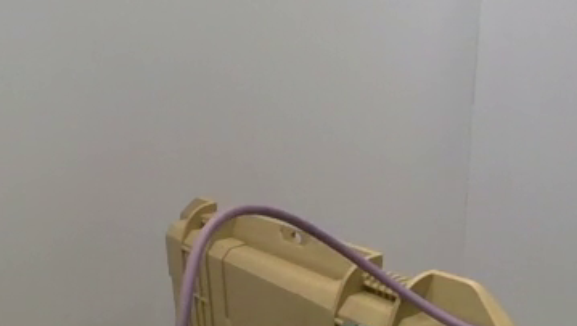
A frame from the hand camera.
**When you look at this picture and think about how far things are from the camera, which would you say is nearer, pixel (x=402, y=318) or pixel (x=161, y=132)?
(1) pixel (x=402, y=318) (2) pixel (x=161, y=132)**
(1)

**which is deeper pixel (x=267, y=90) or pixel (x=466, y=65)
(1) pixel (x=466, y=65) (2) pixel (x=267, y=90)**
(1)

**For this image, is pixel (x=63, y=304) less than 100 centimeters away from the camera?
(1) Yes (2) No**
(1)

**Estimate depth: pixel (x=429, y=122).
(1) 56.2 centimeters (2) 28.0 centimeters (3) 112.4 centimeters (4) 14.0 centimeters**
(3)

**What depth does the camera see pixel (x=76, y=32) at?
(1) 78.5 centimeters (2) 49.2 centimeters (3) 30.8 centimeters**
(1)

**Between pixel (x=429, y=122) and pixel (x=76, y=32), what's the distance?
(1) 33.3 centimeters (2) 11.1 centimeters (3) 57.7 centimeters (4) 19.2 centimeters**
(3)

